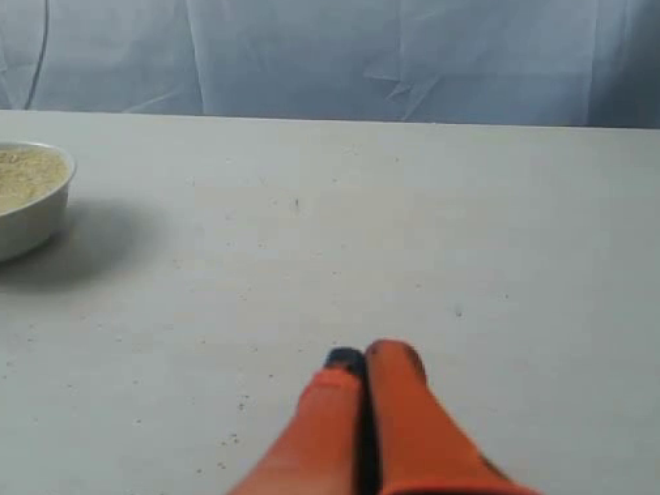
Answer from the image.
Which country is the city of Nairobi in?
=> Nairobi is in Kenya.
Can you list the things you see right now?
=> I see a white bowl with something tan and grainy in it, a pale tabletop with small dark specks, a bluish-grey sheet behind it, and my orange gripper fingers.
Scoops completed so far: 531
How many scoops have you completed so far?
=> 531 scoops
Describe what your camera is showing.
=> My orange gripper fingers point out over a mostly empty, speckled white table, with a bowl of tan grainy material at the left and a wrinkled bluish-grey sheet in the background.
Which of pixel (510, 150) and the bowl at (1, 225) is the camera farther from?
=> pixel (510, 150)
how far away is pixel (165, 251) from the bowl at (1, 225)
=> approximately 105 mm
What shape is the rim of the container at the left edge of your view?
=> Its rim is round, though part of it is cut off by the edge of the picture.
